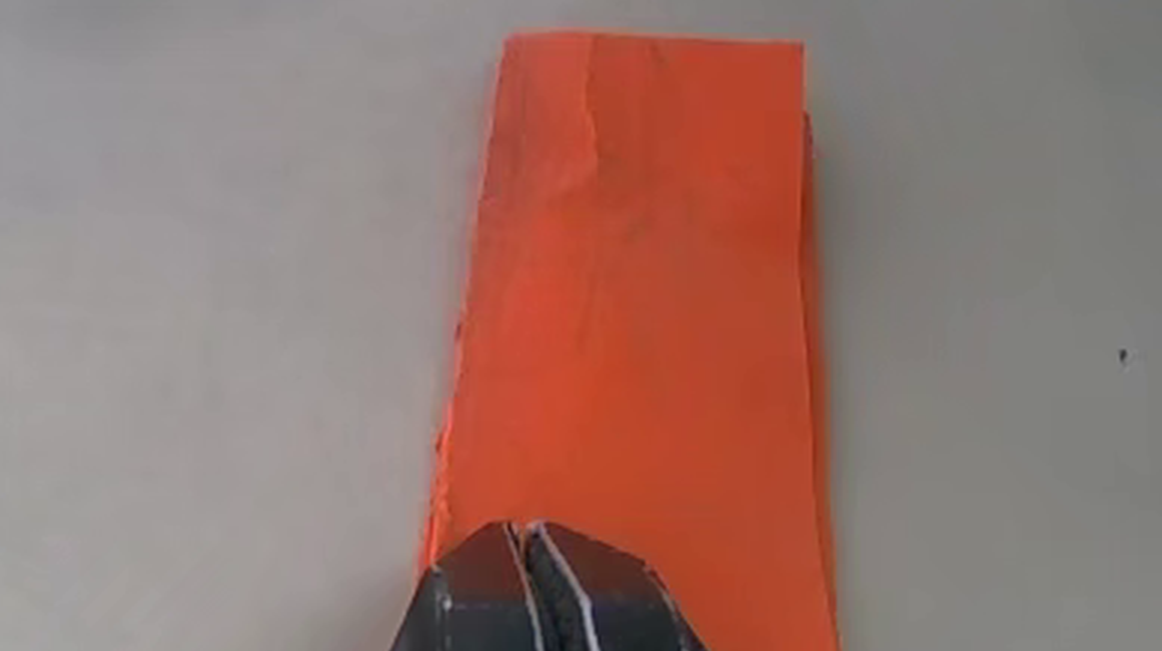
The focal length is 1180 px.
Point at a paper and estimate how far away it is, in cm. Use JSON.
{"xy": [640, 404], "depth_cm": 11.4}
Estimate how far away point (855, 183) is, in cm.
14.7
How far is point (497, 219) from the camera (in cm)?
12.7
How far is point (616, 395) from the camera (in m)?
0.114
